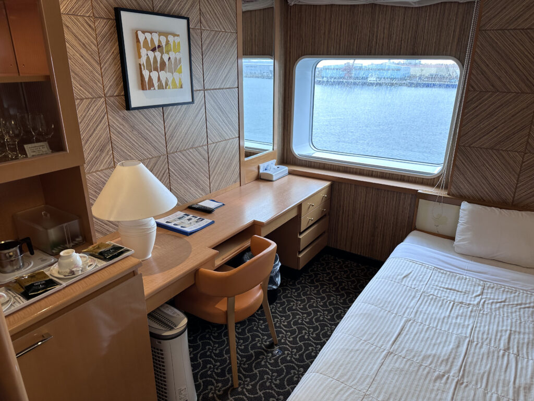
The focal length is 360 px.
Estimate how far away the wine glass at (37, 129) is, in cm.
147.6
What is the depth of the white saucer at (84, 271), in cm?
145.6
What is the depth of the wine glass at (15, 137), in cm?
143.4
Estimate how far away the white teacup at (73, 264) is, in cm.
142.8
